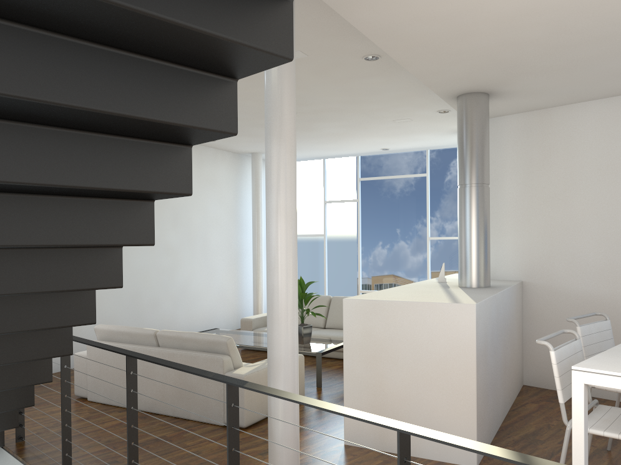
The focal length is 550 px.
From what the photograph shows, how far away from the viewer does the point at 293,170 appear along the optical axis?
2.59 m

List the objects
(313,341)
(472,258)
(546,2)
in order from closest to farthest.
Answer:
1. (546,2)
2. (472,258)
3. (313,341)

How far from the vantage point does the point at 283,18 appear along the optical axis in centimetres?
149

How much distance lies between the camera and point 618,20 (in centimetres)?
263

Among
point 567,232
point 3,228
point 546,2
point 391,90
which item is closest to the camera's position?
point 3,228

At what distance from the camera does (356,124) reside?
230 inches

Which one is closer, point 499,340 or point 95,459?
point 95,459

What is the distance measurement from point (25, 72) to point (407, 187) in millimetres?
6673

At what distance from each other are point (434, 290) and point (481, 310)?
68cm

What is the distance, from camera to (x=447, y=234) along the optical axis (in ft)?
24.1

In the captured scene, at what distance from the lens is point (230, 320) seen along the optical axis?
7.39 metres

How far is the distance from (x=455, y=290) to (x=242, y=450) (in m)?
1.66

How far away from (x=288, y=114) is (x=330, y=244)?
18.5 feet

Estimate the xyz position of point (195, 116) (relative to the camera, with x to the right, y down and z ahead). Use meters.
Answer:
(-0.33, -0.33, 1.57)

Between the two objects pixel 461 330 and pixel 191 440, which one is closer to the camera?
pixel 461 330

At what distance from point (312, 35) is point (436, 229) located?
4570 millimetres

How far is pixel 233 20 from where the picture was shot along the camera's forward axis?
137 centimetres

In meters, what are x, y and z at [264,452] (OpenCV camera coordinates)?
(-0.25, 1.23, 3.04)

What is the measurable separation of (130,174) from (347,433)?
6.95 ft

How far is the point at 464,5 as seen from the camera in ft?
8.05

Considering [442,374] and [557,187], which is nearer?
[442,374]

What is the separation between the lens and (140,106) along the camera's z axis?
145 centimetres

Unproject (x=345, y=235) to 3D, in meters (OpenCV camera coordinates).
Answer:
(0.51, 0.04, 8.05)
